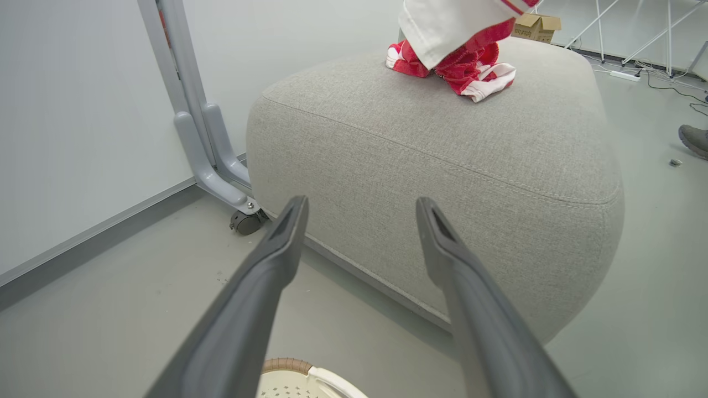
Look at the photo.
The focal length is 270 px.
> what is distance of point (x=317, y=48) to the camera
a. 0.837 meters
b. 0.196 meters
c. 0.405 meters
a. 0.837 meters
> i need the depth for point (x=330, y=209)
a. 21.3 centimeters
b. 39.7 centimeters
b. 39.7 centimeters
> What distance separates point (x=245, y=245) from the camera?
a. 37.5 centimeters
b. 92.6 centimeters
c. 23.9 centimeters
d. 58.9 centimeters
d. 58.9 centimeters
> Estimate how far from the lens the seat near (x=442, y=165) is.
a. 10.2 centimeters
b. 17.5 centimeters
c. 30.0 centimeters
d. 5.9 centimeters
c. 30.0 centimeters
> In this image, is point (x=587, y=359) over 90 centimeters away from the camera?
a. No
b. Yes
a. No
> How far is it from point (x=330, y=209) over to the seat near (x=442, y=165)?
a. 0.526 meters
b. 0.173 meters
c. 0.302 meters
b. 0.173 meters
